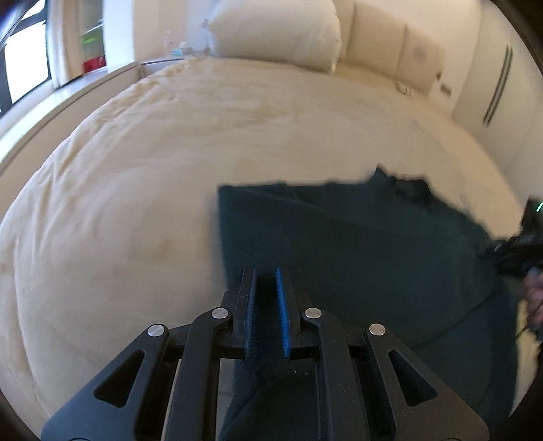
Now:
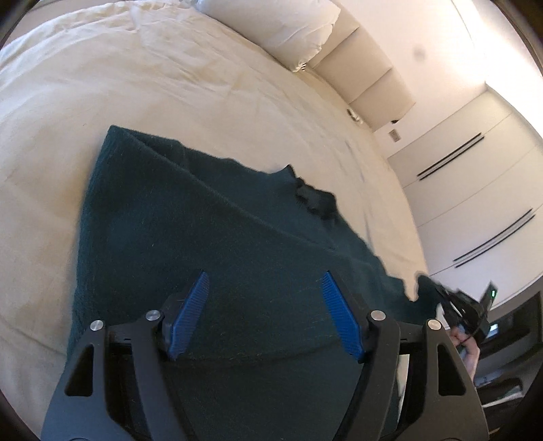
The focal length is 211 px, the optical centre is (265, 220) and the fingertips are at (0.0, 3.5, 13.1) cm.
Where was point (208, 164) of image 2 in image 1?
[315, 189]
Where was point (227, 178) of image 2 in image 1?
[334, 198]
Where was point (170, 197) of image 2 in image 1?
[299, 224]
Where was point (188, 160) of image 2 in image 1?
[297, 194]
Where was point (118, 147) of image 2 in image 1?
[238, 201]
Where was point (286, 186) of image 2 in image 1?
[384, 187]
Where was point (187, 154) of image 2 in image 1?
[294, 189]
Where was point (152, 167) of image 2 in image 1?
[274, 207]
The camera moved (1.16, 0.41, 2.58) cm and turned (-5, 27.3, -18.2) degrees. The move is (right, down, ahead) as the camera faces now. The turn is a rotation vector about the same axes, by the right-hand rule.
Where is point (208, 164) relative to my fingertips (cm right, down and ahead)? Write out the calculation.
Match in image 1: (315, 189)
Lens distortion: too large to triangulate
Estimated depth ≈ 18.8 cm
Right of the camera ≈ -5.3 cm
Down from the camera ≈ -5.2 cm
Offset = (right, down, depth) - fingertips = (-5.3, -5.2, 18.8) - (0.0, 3.5, 13.1) = (-5.3, -8.7, 5.7) cm
Would closing now pinch that exact spot? no
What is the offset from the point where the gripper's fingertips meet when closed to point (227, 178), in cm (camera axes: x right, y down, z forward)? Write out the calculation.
Match in image 1: (334, 198)
Lens distortion: too large to triangulate
Estimated depth ≈ 19.7 cm
Right of the camera ≈ -3.7 cm
Down from the camera ≈ -3.9 cm
Offset = (right, down, depth) - fingertips = (-3.7, -3.9, 19.7) - (0.0, 3.5, 13.1) = (-3.7, -7.4, 6.6) cm
Would closing now pinch that exact spot? no
